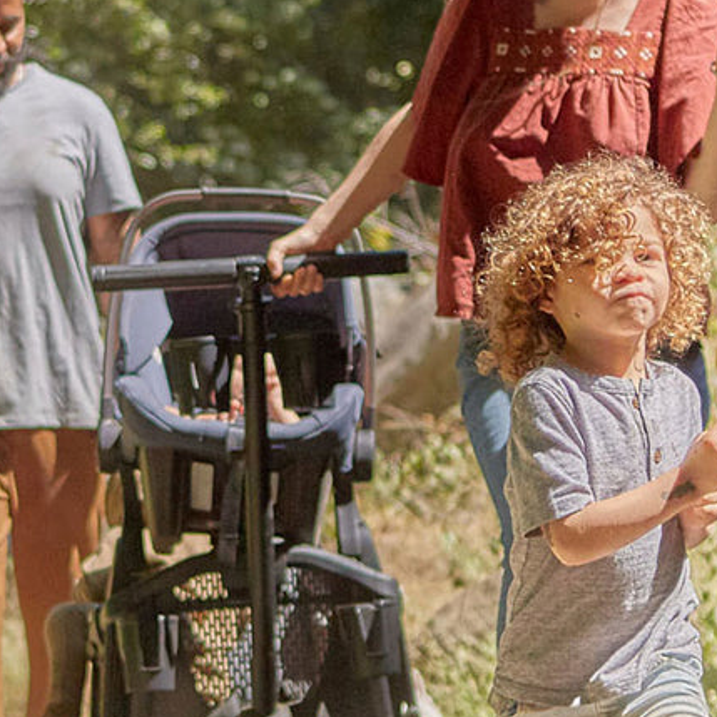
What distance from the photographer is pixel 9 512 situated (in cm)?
1005

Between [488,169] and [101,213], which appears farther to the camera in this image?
[101,213]

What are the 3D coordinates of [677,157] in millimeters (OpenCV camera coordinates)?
(521, -328, 6867)

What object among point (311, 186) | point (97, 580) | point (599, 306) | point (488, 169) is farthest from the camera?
point (311, 186)

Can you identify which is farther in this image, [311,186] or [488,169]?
[311,186]

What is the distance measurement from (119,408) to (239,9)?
12712mm

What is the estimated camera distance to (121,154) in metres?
9.95

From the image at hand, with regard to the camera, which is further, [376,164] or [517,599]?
[376,164]

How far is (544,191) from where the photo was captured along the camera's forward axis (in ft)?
19.9

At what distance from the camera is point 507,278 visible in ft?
20.0

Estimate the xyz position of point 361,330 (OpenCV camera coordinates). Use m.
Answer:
(0.01, -0.06, 9.46)

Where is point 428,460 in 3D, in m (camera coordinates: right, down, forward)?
(0.27, 0.39, 15.97)

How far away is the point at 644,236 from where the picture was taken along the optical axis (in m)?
5.88

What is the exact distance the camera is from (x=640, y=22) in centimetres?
696

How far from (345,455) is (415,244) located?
9.96 meters

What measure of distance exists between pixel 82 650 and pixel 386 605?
0.86 metres

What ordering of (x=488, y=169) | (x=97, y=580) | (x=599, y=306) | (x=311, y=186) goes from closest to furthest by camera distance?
(x=599, y=306)
(x=488, y=169)
(x=97, y=580)
(x=311, y=186)

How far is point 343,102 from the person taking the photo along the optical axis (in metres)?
22.2

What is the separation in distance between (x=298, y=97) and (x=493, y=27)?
15.0m

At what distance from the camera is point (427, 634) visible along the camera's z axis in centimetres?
1220

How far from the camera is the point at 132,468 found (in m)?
8.85

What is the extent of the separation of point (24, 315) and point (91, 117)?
530mm

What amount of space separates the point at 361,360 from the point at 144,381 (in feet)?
1.90
